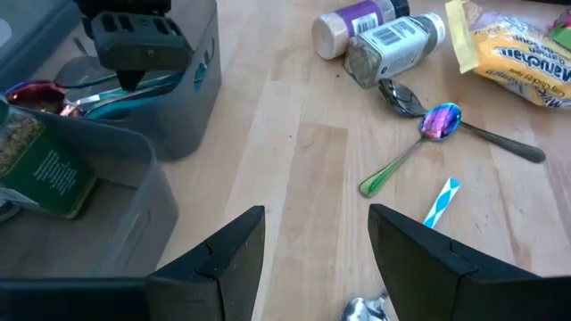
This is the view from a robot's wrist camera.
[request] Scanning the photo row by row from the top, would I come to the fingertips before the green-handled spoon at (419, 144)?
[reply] no
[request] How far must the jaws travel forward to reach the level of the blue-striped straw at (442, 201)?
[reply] 12 cm
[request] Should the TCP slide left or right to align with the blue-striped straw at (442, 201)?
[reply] right
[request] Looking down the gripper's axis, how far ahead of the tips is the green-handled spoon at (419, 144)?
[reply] 17 cm
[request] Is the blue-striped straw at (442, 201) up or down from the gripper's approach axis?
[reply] down
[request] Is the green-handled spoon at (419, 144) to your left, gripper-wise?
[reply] no
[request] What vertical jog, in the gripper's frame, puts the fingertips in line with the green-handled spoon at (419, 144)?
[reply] down 2 cm
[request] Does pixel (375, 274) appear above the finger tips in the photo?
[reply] no
